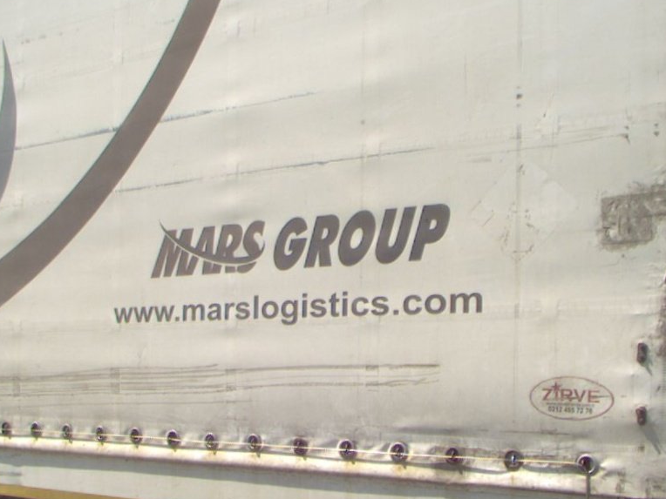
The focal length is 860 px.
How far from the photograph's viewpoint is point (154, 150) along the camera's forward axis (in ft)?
11.6

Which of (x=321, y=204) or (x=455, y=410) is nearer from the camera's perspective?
(x=455, y=410)

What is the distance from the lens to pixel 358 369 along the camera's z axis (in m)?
2.94

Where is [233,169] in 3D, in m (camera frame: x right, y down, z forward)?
(-0.38, -0.29, 3.31)

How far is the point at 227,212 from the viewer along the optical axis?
10.9 feet

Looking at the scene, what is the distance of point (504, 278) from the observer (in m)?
2.78

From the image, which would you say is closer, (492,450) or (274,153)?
(492,450)

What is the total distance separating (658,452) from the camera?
2.46m

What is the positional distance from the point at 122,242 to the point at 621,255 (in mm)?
1960

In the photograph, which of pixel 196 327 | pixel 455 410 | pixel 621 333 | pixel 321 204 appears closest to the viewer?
pixel 621 333

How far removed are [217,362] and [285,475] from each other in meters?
0.51

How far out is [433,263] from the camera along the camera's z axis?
287 centimetres

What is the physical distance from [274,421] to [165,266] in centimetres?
79

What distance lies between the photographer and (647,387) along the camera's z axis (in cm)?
250

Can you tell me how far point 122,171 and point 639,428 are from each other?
7.37 ft

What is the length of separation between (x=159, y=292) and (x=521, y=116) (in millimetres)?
1550

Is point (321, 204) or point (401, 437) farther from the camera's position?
point (321, 204)

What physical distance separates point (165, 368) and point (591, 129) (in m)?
1.78

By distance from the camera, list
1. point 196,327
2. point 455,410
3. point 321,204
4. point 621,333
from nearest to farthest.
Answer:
point 621,333 < point 455,410 < point 321,204 < point 196,327

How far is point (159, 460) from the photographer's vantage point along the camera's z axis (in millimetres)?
3327

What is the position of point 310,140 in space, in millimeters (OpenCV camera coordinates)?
(-83, -371, 3170)

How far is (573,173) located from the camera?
8.89 ft

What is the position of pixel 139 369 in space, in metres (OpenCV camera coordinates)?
(-0.79, 0.47, 3.43)
